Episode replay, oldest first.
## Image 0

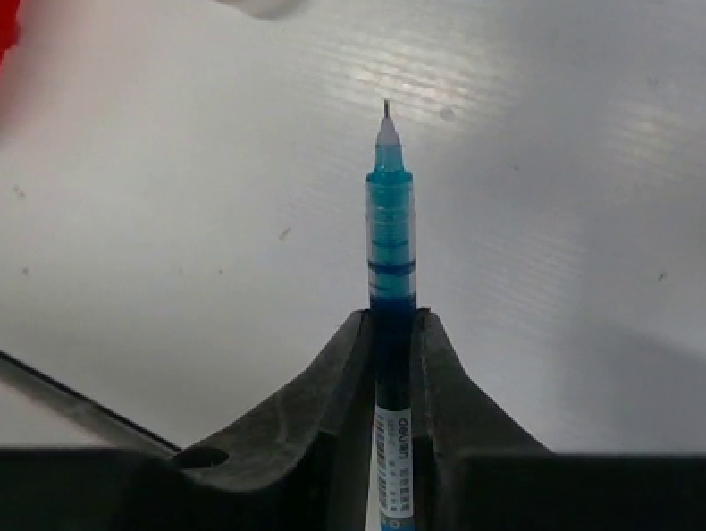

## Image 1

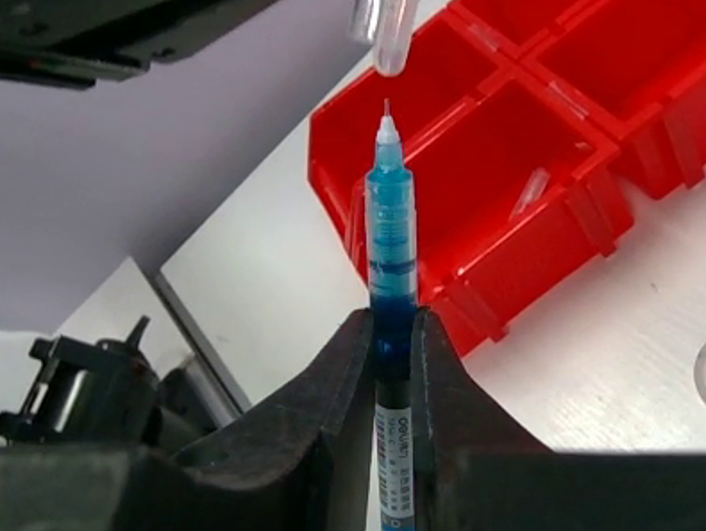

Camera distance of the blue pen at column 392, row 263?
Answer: 135 millimeters.
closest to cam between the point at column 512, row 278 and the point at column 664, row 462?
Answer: The point at column 664, row 462.
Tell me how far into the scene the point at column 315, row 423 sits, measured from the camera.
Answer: 88 millimeters.
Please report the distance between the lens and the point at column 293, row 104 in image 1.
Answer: 771 millimeters.
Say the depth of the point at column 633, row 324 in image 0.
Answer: 221 millimeters.
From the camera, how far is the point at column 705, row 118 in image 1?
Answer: 396 millimeters.
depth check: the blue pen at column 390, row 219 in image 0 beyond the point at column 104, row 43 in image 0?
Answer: No.
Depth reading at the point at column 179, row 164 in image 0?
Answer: 314 millimeters.
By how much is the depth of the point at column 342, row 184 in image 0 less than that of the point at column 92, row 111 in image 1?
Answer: 403 millimeters.
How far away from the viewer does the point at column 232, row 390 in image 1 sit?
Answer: 565 millimeters.
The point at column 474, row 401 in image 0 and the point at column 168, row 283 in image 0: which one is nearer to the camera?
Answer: The point at column 474, row 401 in image 0.
